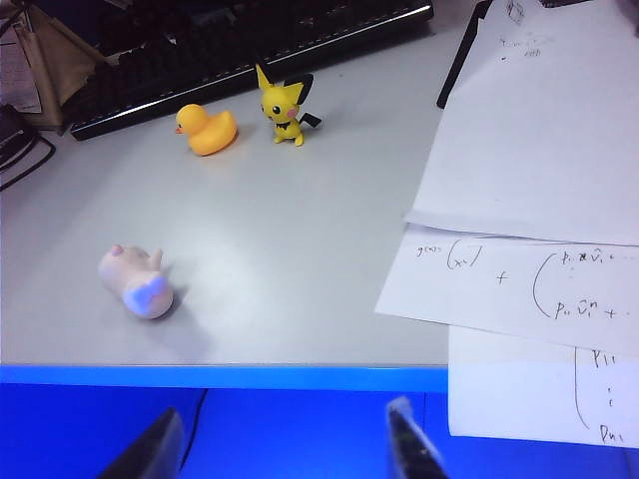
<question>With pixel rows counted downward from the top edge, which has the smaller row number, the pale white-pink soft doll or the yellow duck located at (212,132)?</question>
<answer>The yellow duck.</answer>
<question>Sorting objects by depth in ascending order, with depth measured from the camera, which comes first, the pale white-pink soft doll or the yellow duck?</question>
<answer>The pale white-pink soft doll.</answer>
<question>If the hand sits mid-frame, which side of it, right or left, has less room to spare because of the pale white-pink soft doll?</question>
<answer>Left.</answer>
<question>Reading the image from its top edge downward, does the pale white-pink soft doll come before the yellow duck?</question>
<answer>No.</answer>
